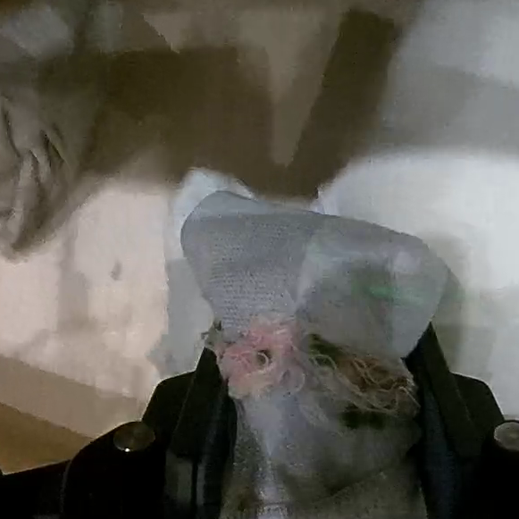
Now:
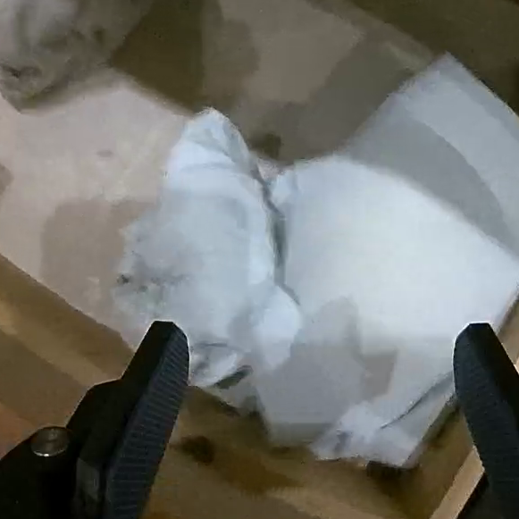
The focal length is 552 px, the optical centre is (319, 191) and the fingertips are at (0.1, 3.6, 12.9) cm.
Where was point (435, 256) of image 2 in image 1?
out of view
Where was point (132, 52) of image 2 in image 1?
[106, 148]
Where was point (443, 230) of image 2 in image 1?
out of view
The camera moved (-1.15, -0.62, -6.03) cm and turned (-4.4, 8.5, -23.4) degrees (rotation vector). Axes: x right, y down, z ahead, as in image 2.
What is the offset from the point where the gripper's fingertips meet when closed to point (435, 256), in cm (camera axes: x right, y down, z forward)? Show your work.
Match in image 1: out of view, so can't triangulate
Estimated depth ≈ 20.2 cm
Right of the camera = (x - centre x) × depth / focal length = (435 - 319) × 20.2 / 552 = 4.2 cm
Down from the camera = (y - centre y) × depth / focal length = (256 - 191) × 20.2 / 552 = 2.4 cm
Offset = (right, down, depth) - fingertips = (4.2, 2.4, 20.2) - (0.1, 3.6, 12.9) = (4.1, -1.2, 7.3) cm
Between the fingers? no
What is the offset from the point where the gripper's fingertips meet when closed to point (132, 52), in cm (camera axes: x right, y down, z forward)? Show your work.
Match in image 1: (106, 148)
Lens distortion: noticeable, but triangulation still works here
Without the rotation = (106, 148) rotated by (4.4, -8.5, 23.4) degrees = (51, -4)
Parallax in x = 51 - 132 = -81 px
Pixels from centre = 51 - 319 = -268 px
Depth = (focal length × move right - pixels from centre × move ahead) / parallax = (552 × (-1.15) - (-268) × (-6.03)) / (-81) = (-634.8 - 1616.04) / (-81) = -2250.84 / (-81) = 27.8 cm
Right of the camera ≈ -10.1 cm
Down from the camera ≈ -7.5 cm
Offset = (right, down, depth) - fingertips = (-10.1, -7.5, 27.8) - (0.1, 3.6, 12.9) = (-10.2, -11.1, 14.9) cm
Between the fingers? no
